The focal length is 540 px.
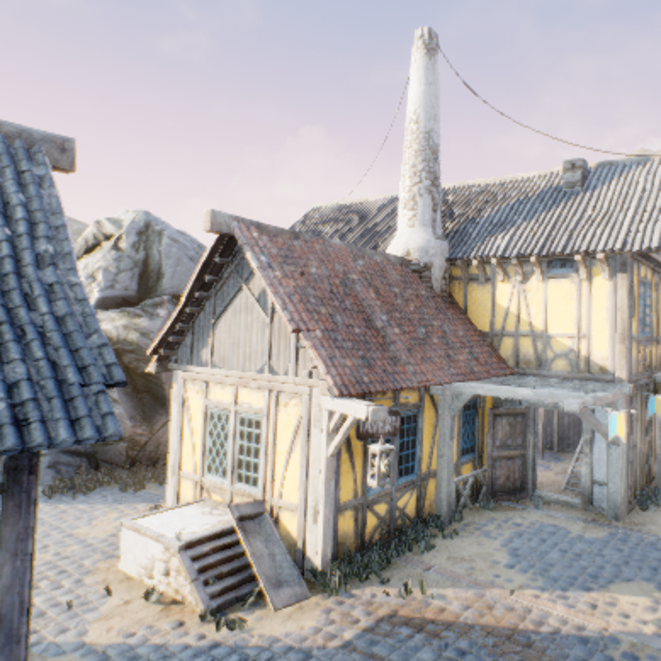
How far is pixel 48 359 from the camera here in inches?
201

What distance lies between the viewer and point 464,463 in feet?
39.8

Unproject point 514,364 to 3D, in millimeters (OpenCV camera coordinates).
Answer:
(4623, 846, 13140)

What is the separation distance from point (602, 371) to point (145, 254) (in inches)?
507

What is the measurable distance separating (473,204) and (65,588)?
13.2m

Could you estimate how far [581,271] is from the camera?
11.9 m

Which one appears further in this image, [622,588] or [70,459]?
[70,459]

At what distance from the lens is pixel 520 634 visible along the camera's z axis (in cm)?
707

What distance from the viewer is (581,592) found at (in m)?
8.14

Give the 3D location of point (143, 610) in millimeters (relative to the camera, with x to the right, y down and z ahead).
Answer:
(-2482, 3819, 8070)

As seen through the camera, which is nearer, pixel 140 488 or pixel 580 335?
pixel 580 335

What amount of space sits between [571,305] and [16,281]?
10877 mm

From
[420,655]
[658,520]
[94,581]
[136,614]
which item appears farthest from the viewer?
[658,520]

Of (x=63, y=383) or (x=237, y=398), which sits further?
(x=237, y=398)

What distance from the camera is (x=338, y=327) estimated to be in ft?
31.9

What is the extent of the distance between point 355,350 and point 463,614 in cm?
433

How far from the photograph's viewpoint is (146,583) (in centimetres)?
889

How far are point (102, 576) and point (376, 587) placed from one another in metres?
4.23

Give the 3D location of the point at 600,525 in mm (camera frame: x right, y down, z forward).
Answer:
(5687, 4102, 10897)

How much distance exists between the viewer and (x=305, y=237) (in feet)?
36.4

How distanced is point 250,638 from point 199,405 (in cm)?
464

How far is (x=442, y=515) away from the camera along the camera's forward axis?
11.1 metres

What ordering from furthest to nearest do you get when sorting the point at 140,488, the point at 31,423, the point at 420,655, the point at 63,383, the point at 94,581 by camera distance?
the point at 140,488
the point at 94,581
the point at 420,655
the point at 63,383
the point at 31,423
